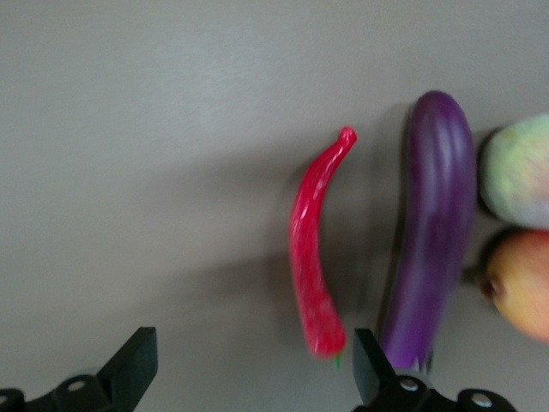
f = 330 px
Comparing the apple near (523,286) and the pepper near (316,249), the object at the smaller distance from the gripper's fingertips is the pepper.
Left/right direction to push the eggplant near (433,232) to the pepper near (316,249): left.
